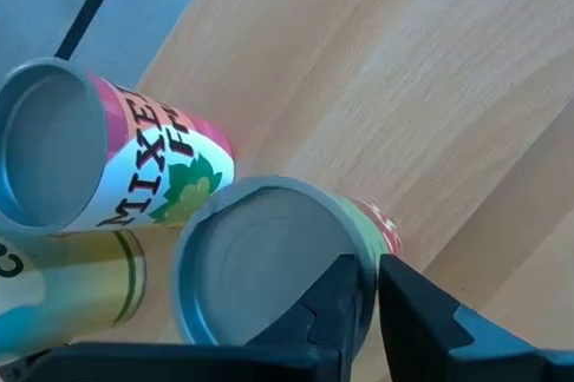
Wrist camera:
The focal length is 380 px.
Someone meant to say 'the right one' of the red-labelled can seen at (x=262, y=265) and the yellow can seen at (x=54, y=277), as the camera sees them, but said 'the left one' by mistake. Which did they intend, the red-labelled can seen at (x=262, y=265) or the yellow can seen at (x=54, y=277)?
The red-labelled can
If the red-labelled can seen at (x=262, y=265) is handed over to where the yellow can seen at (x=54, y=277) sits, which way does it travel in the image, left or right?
Left
